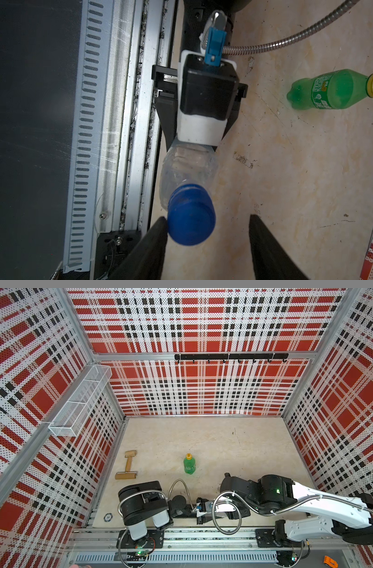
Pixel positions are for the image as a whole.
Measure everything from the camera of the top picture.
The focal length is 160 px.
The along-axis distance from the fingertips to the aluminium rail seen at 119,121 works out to 18.8cm.
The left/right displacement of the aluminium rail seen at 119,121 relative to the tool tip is 15.6cm left.
